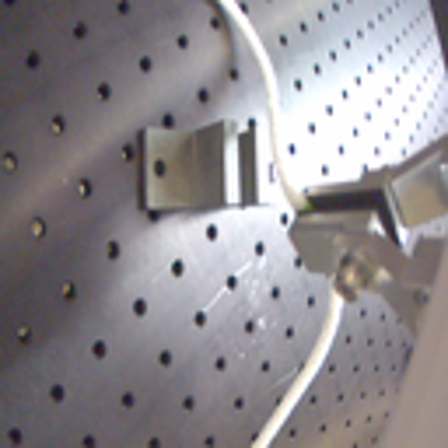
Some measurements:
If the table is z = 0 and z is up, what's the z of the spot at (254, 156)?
Relative to the table, the height of the spot at (254, 156) is 2.6 cm.
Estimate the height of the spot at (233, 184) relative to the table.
Relative to the table, the height of the spot at (233, 184) is 2.8 cm.
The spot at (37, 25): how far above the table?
The spot at (37, 25) is 0.0 cm above the table.
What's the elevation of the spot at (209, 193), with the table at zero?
Measured up from the table, the spot at (209, 193) is at 1.6 cm.
